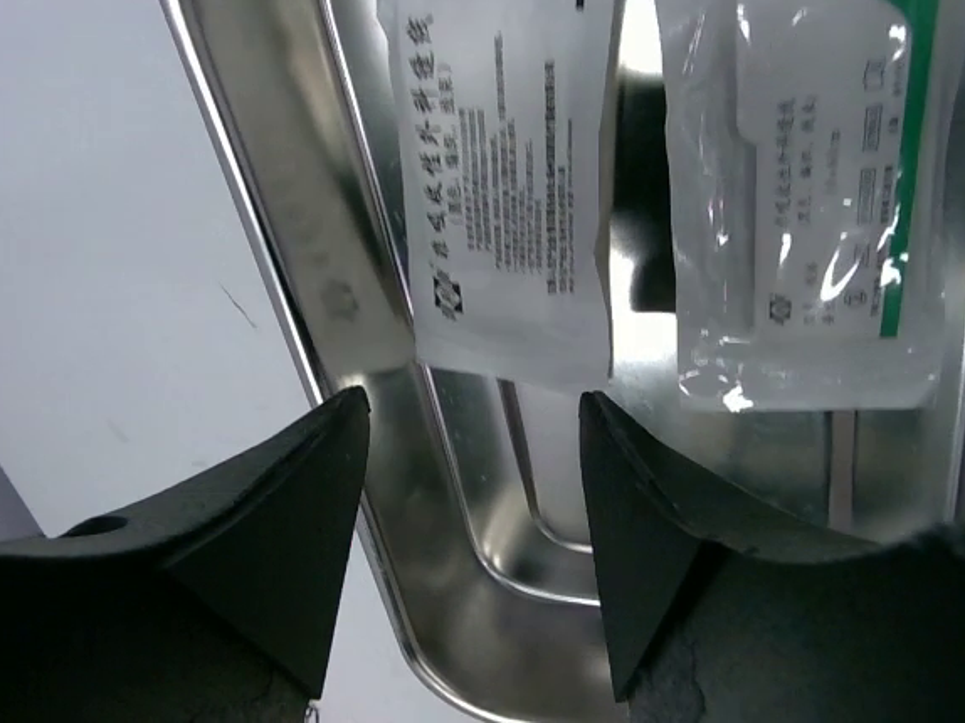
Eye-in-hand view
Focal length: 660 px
The packet at column 495, row 4 sits 86 mm from the gripper's fingertips.
